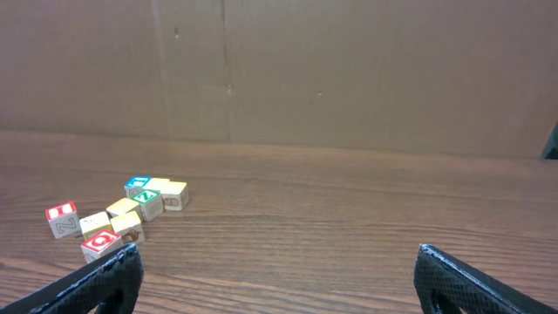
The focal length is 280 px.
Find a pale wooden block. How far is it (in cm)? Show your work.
Pixel: (63, 217)
Opposite edges: (58, 205), (68, 234)
Apparent span = √((68 - 58)² + (234 - 205)²) = 31 px
Physical span ≈ 4.0 cm
Depth = focal length × physical span / apparent span = 280 × 4.0 / 31 = 36.1 cm
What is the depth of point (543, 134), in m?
0.576
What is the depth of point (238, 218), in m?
0.406
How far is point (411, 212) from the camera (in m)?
0.422
